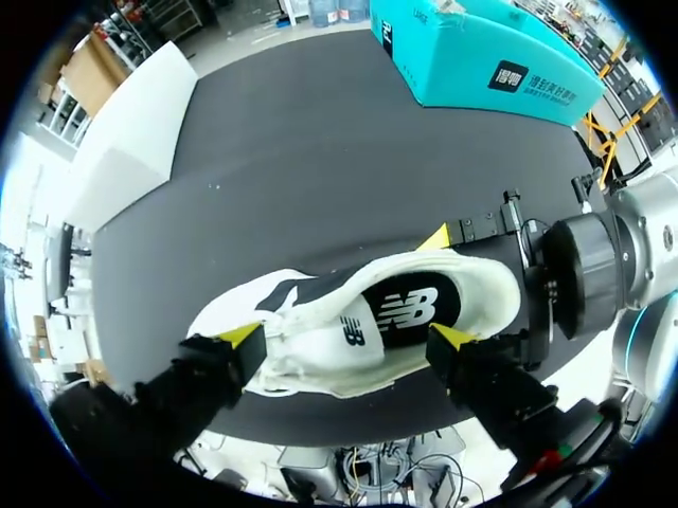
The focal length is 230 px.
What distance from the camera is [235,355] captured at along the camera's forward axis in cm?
7.0

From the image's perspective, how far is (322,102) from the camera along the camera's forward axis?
0.864 ft

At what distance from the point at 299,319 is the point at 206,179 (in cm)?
25.5

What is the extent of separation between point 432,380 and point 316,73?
1.495 ft

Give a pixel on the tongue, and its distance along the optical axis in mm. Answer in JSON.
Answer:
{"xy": [329, 339], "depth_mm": 137}

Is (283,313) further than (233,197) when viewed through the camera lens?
No

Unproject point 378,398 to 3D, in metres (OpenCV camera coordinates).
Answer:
(0.037, 0.158, 0.196)

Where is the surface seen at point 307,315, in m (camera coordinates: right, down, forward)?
(-0.022, 0.041, 0.132)

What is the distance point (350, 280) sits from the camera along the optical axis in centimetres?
13.5

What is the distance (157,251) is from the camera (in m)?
0.254

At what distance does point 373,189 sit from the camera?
233 mm

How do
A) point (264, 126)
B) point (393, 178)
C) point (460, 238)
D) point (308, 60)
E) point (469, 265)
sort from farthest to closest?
1. point (308, 60)
2. point (264, 126)
3. point (393, 178)
4. point (460, 238)
5. point (469, 265)

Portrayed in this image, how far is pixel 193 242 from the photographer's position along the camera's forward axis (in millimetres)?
247

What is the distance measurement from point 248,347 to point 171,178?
1.146 ft

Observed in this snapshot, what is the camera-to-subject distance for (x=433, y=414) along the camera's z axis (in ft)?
0.610

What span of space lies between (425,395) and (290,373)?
0.509 ft

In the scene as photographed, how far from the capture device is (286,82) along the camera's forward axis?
281 millimetres

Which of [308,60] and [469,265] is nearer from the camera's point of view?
[469,265]
